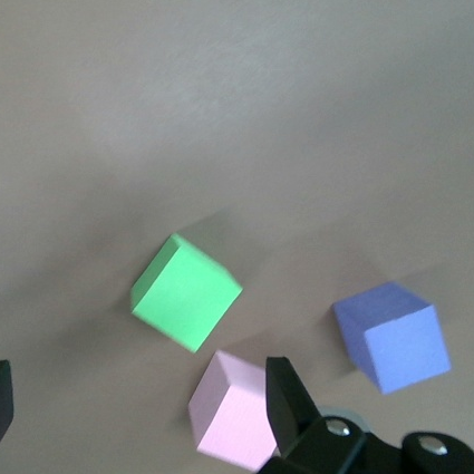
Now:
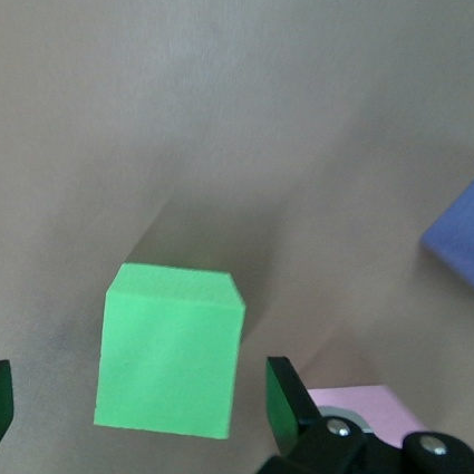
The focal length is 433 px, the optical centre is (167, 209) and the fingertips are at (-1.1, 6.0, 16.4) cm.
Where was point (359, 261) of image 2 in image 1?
[296, 299]
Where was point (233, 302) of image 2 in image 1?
[235, 285]
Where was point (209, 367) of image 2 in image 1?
[207, 311]
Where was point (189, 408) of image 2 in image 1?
[186, 326]
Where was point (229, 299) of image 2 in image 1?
[232, 282]
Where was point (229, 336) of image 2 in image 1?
[226, 300]
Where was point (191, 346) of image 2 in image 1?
[205, 296]
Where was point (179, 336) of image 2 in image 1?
[202, 288]
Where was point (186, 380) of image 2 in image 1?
[193, 312]
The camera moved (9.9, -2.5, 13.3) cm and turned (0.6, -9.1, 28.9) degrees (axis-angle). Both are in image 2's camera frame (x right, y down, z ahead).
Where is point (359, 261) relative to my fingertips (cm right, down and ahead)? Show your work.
In image 1: (296, 299)
Lens distortion: small
Without the rotation = (296, 299) rotated by (-0.6, 9.1, -28.9) degrees = (404, 213)
Shift in y = 213 − 261 = -48 px
Pixels from centre = 213 − 209 = 4 px
Depth = (focal length × move down − pixels from centre × move ahead) ÷ shift = (433 × (-2.5) − 4 × 13.3) ÷ (-48) = (-1082.5 − 53.2) ÷ (-48) = -1135.7 ÷ (-48) = 23.7 cm
Right of the camera = (x − centre x) × depth ÷ focal length = (359 − 167) × 23.7 ÷ 433 = 10.5 cm
Down from the camera = (y − centre y) × depth ÷ focal length = (261 − 209) × 23.7 ÷ 433 = 2.8 cm
Offset = (right, down, depth) − fingertips = (10.5, 2.8, 23.7) − (-1.1, 6.0, 16.4) = (11.6, -3.2, 7.3) cm
Between the fingers? no
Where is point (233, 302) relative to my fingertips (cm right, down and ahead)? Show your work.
In image 1: (235, 285)
Lens distortion: small
Without the rotation = (235, 285) rotated by (-0.6, 9.1, -28.9) degrees = (336, 231)
Shift in x = 336 − 233 = 103 px
Pixels from centre = 336 − 167 = 169 px
Depth = (focal length × move right − pixels from centre × move ahead) ÷ shift = (433 × 9.9 − 169 × 13.3) ÷ 103 = (4286.7 − 2247.7) ÷ 103 = 2039 ÷ 103 = 19.8 cm
Right of the camera = (x − centre x) × depth ÷ focal length = (233 − 167) × 19.8 ÷ 433 = 3.0 cm
Down from the camera = (y − centre y) × depth ÷ focal length = (302 − 209) × 19.8 ÷ 433 = 4.3 cm
Offset = (right, down, depth) − fingertips = (3.0, 4.3, 19.8) − (-1.1, 6.0, 16.4) = (4.1, -1.7, 3.4) cm
Between the fingers? no
